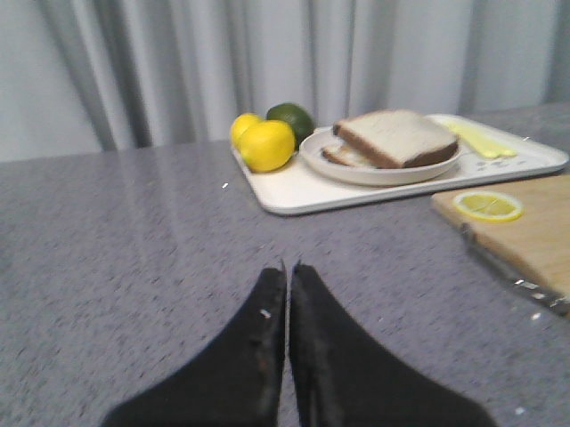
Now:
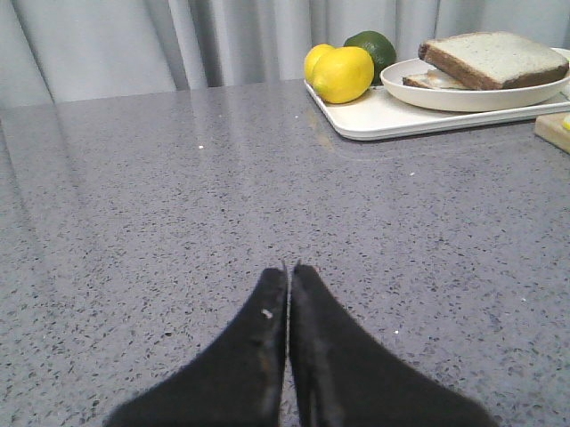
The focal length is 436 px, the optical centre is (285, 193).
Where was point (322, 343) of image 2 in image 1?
on the gripper
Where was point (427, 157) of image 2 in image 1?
[343, 234]
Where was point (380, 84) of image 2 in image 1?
[302, 150]
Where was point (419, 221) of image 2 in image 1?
hidden
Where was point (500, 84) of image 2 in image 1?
[401, 163]
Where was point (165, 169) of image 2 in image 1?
[95, 248]
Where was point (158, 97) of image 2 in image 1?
[84, 159]
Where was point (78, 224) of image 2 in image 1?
[7, 318]
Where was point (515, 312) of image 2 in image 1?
hidden
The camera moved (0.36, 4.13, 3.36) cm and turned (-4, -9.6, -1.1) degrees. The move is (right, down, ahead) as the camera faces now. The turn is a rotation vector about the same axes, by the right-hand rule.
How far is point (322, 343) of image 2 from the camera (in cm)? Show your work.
Match in image 1: it moves with the camera, so can't triangulate
Depth: about 7.6 cm
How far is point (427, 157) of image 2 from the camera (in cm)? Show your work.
Match in image 1: (343, 234)
Lens distortion: small
Without the rotation = (343, 234) rotated by (4, 9.6, 1.1) degrees = (419, 206)
Shift in y = 206 - 157 = 49 px
Pixels from centre = 206 - 193 = 13 px
Depth = (focal length * move down - pixels from centre * move ahead) / shift = (436 * 4.13 - 13 * 3.36) / 49 = (1800.68 - 43.68) / 49 = 1757 / 49 = 35.9 cm
